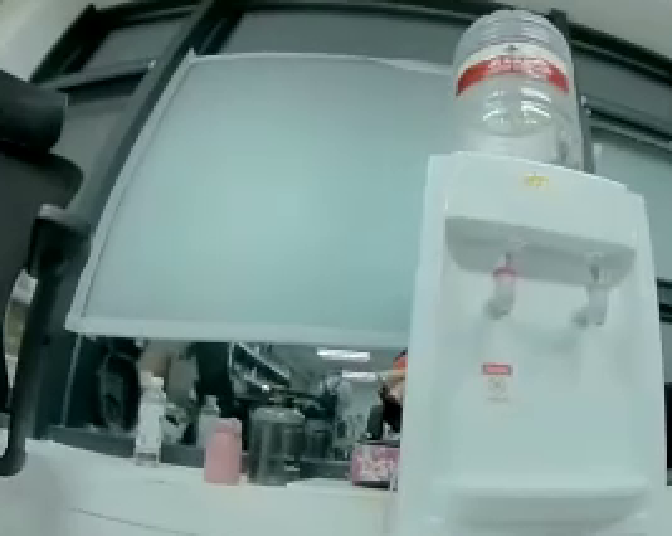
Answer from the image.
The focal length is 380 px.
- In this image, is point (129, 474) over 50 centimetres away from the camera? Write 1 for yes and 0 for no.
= 1
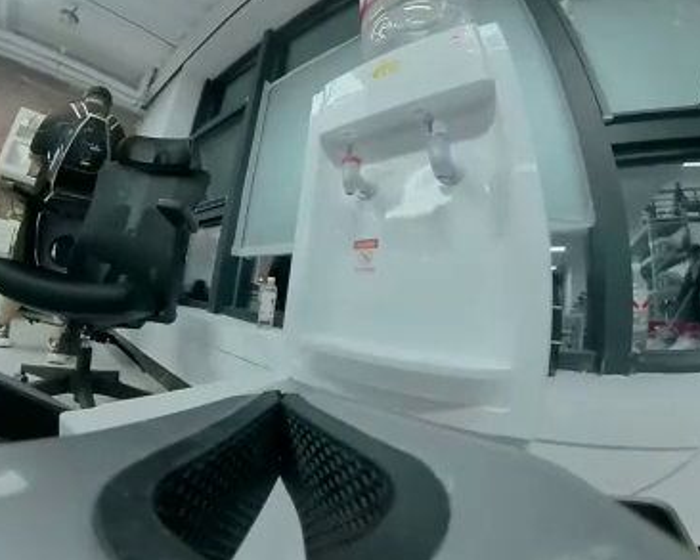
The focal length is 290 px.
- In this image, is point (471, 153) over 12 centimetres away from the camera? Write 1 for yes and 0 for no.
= 1
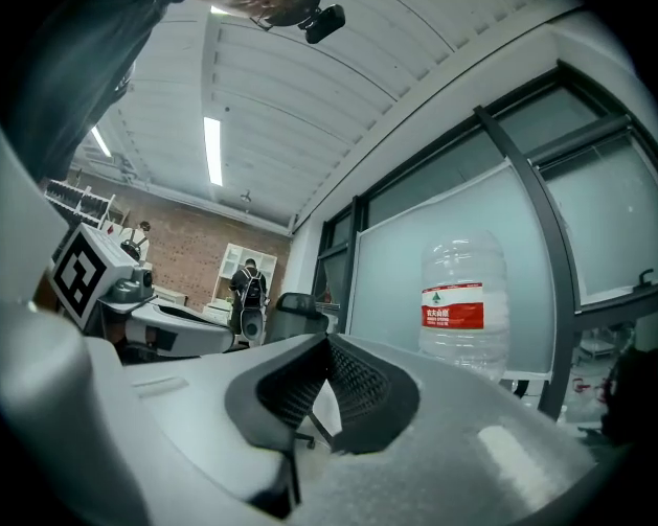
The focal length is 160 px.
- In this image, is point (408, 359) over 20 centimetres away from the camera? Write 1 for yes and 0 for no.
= 0
